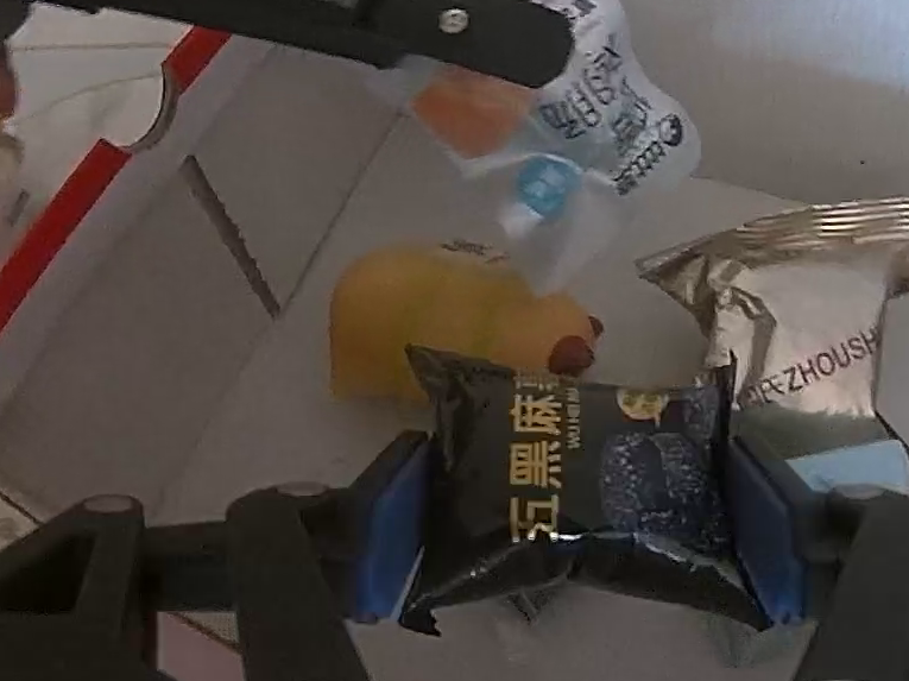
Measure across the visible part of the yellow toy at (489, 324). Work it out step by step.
True size: about 7.9 cm
Endpoints: (329, 329), (599, 321)
Size in pixels = sqrt((599 - 329)^2 + (329 - 321)^2) = 270 px
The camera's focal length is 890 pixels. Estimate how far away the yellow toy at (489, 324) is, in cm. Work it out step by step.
Distance from the camera = focal length * true size / size in pixels = 890 * 7.9 / 270 = 26.0 cm
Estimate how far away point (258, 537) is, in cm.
8.1
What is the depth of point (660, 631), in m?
0.225
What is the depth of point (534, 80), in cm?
15.7
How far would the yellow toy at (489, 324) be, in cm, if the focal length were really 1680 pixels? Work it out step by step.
Distance from the camera = focal length * true size / size in pixels = 1680 * 7.9 / 270 = 49.2 cm
